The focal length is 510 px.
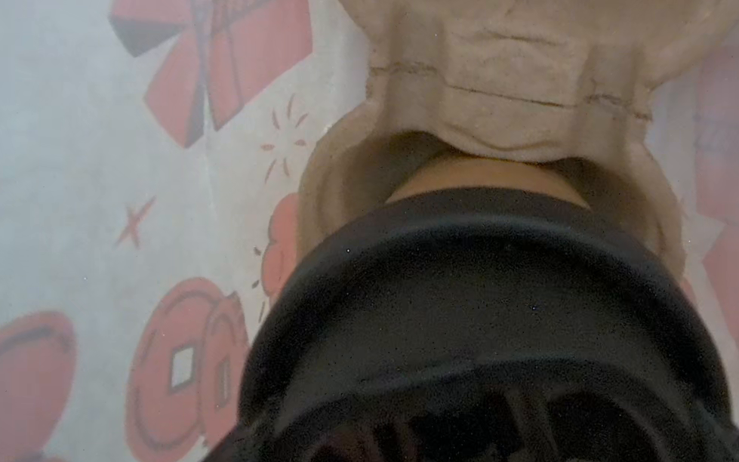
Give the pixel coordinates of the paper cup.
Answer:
(479, 181)

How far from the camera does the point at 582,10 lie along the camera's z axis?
0.11 metres

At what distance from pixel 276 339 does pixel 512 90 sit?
69mm

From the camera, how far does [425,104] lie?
0.12 meters

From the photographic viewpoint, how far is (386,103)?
0.12m

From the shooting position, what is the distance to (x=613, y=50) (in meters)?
0.11

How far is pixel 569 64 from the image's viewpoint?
10.9 cm

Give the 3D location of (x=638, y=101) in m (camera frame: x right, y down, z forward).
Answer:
(0.065, -0.029, 0.110)

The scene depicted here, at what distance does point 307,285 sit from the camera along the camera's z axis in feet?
0.31

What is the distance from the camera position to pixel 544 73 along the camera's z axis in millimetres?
110

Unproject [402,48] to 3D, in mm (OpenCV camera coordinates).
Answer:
(8, -40, 114)

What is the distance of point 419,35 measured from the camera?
113mm
